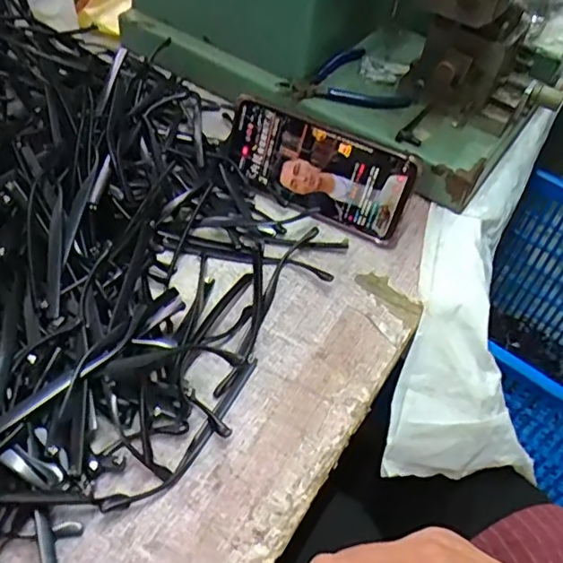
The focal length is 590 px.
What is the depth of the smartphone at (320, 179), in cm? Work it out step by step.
Edges: (229, 135), (405, 205)
Real size parallel to the image plane ≈ 15.9 cm
Size in pixels = √((405 − 229)² + (205 − 135)²) = 189 px
Distance from the camera = focal length × real size / size in pixels = 590 × 15.9 / 189 = 49.6 cm
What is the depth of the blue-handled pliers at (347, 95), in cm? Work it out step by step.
Edges: (278, 83), (412, 100)
Real size parallel to the image plane ≈ 13.5 cm
Size in pixels = √((412 − 278)² + (100 − 83)²) = 135 px
Distance from the camera = focal length × real size / size in pixels = 590 × 13.5 / 135 = 59.0 cm
